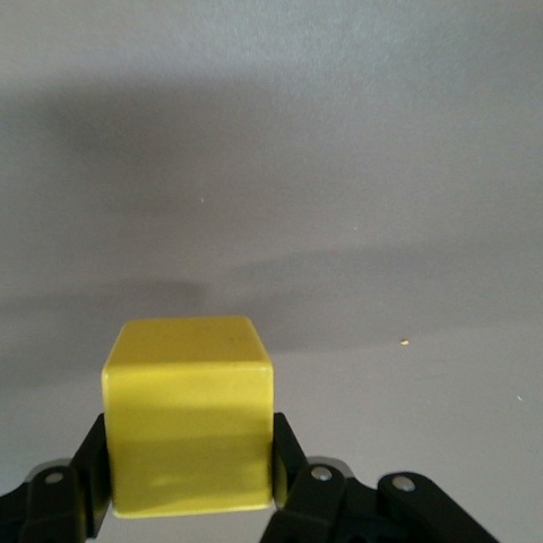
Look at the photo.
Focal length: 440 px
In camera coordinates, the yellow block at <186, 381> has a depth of 0.121 meters.
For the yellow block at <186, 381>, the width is 0.047 meters.
